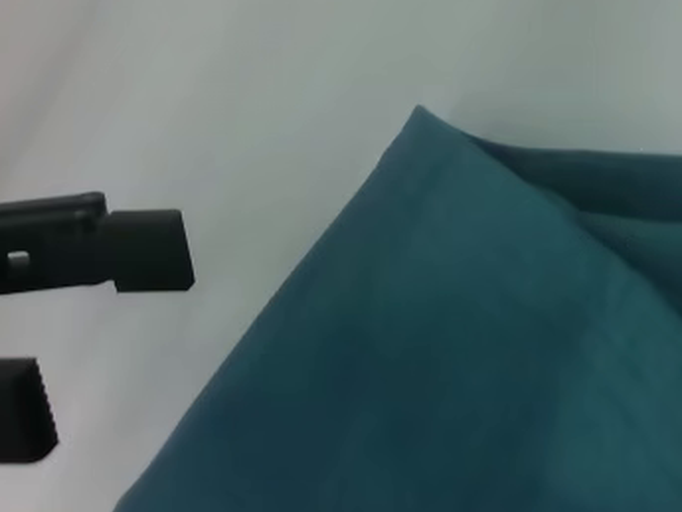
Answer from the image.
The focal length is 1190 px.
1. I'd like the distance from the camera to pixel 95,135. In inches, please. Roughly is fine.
approx. 22 inches
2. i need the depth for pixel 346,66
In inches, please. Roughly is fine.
approx. 17 inches
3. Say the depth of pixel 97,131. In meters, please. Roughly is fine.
approx. 0.56 meters
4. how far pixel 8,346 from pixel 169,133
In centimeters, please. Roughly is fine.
approx. 11 centimeters
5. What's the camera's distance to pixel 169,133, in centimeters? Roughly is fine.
approx. 51 centimeters
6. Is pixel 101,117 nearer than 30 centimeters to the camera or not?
nope
